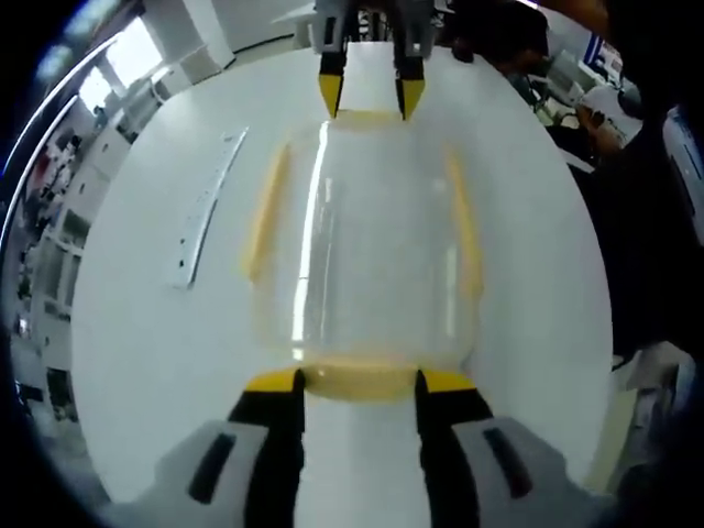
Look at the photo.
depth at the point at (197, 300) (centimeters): 22.6
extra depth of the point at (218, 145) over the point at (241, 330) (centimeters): 10.9
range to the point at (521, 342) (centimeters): 18.2
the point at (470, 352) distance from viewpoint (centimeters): 18.5
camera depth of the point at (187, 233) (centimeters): 25.9
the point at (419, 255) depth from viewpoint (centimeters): 20.4
